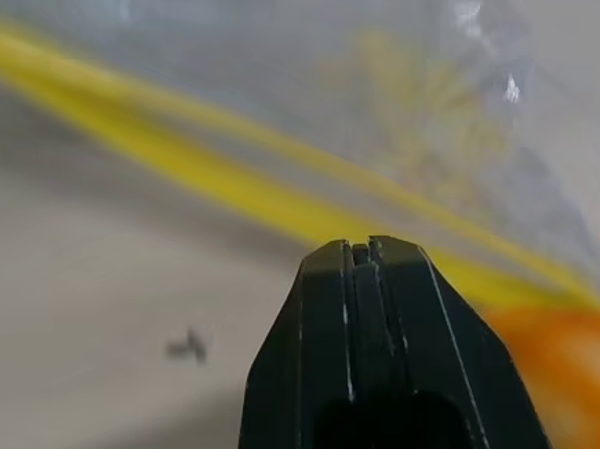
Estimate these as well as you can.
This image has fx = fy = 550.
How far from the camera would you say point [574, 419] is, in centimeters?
About 7.9 cm
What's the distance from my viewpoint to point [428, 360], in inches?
About 2.5 in
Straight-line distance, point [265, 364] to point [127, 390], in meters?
About 0.051 m
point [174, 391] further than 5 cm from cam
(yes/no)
Yes
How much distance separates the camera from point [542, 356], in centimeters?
About 8.7 cm
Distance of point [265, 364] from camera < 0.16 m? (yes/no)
Yes
